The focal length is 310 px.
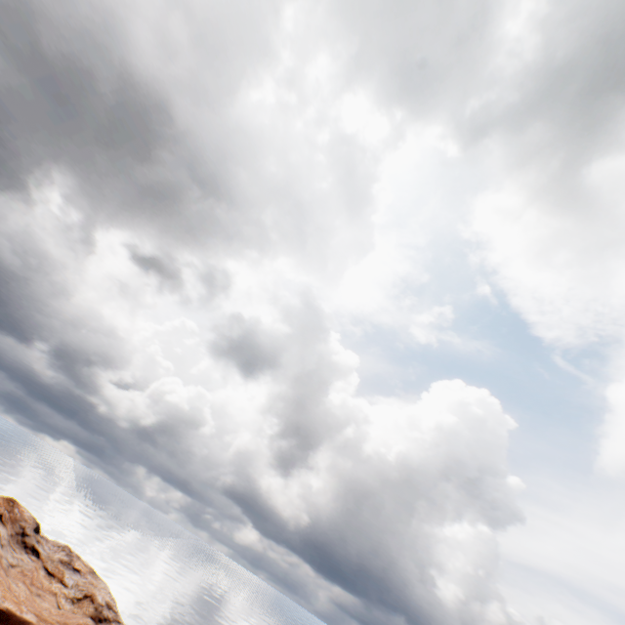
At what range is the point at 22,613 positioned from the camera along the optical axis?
81.2ft

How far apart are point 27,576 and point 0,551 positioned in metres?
5.54

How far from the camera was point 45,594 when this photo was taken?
33.9 metres

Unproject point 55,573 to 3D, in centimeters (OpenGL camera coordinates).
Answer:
(-3124, -3171, -3794)

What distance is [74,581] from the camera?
1559 inches

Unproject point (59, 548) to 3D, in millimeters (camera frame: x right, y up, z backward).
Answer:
(-33096, -30801, -40812)

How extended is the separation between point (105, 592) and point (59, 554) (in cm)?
853

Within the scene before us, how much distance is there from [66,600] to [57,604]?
1.72 meters

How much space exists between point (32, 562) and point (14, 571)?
13.3 feet

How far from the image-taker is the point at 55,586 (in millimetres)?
36406

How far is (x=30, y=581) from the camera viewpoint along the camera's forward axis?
33.7m

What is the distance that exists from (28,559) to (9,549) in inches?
125

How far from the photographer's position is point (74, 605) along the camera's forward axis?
121ft

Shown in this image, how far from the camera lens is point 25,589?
102 feet

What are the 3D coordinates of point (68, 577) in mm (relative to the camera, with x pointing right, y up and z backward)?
(-30627, -33328, -39281)

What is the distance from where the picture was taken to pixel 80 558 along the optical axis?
4331 cm

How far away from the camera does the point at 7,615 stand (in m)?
23.9
